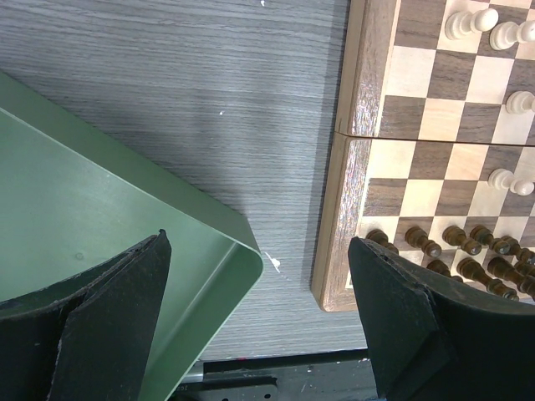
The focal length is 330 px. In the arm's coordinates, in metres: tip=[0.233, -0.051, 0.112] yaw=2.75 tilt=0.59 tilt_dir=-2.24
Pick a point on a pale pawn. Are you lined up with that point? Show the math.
Pale pawn: at (463, 24)
Where the gripper would land: (237, 185)
Offset right in the image ≈ 0.134 m
Offset up in the image ≈ 0.105 m
Image right, in the arm's axes = (cos(yaw), sin(yaw)) = (cos(2.75), sin(2.75)) = (-0.924, 0.382)
Image up, in the arm's axes = (-sin(yaw), cos(yaw)) = (-0.382, -0.924)
Move = offset right × image right + offset up × image up = 0.134 × (-0.924, 0.382) + 0.105 × (-0.382, -0.924) = (-0.164, -0.046) m
New position = tip + move = (0.233, -0.051) + (-0.164, -0.046) = (0.069, -0.097) m
Length of the move = √((-0.164)² + (-0.046)²) = 0.170 m
Lined up (within 0.02 m)? 0.170 ≥ 0.02, so no
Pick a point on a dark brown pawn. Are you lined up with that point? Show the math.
Dark brown pawn: at (416, 238)
Where the gripper would land: (237, 185)
Offset right in the image ≈ 0.130 m
Offset up in the image ≈ -0.038 m
Image right, in the arm's axes = (cos(yaw), sin(yaw)) = (cos(2.75), sin(2.75)) = (-0.924, 0.382)
Image up, in the arm's axes = (-sin(yaw), cos(yaw)) = (-0.382, -0.924)
Move = offset right × image right + offset up × image up = 0.130 × (-0.924, 0.382) + (-0.038) × (-0.382, -0.924) = (-0.106, 0.085) m
New position = tip + move = (0.233, -0.051) + (-0.106, 0.085) = (0.127, 0.034) m
Length of the move = √((-0.106)² + 0.085²) = 0.136 m
Lined up (within 0.02 m)? 0.136 ≥ 0.02, so no
